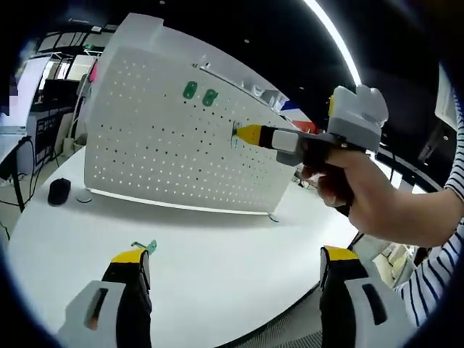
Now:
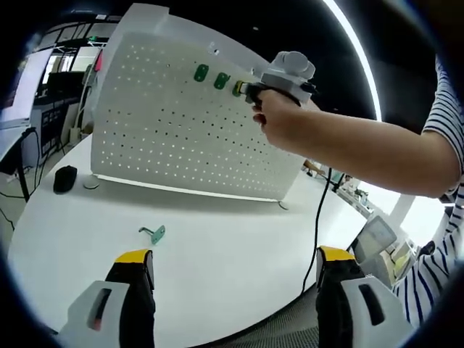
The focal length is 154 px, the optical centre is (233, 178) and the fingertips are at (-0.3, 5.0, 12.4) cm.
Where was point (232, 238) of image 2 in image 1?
[223, 251]
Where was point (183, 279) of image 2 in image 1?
[177, 290]
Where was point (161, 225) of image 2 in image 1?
[153, 240]
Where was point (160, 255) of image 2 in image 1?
[154, 268]
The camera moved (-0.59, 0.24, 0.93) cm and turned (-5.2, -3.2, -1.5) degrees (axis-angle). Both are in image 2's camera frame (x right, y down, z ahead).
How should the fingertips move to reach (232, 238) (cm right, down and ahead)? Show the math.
In image 1: (223, 251)
Lens distortion: small
Corrected for the turn = (223, 251) rotated by (5.2, 3.2, 1.5) degrees = (230, 234)
Parallax in y = 234 - 238 = -4 px, too small to triangulate
Depth by eye ≈ 34.2 cm
Right of the camera ≈ -0.2 cm
Down from the camera ≈ 13.9 cm
From the fingertips = (right, down, depth) - fingertips = (-0.2, 13.9, 34.2) - (-0.3, 5.0, 12.4) = (0.1, 8.9, 21.8) cm
Between the fingers? no
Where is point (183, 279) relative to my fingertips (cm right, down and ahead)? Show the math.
In image 1: (177, 290)
Lens distortion: too large to triangulate
Depth by eye ≈ 20.0 cm
Right of the camera ≈ -8.0 cm
Down from the camera ≈ 16.3 cm
From the fingertips = (right, down, depth) - fingertips = (-8.0, 16.3, 20.0) - (-0.3, 5.0, 12.4) = (-7.7, 11.3, 7.6) cm
Between the fingers? no
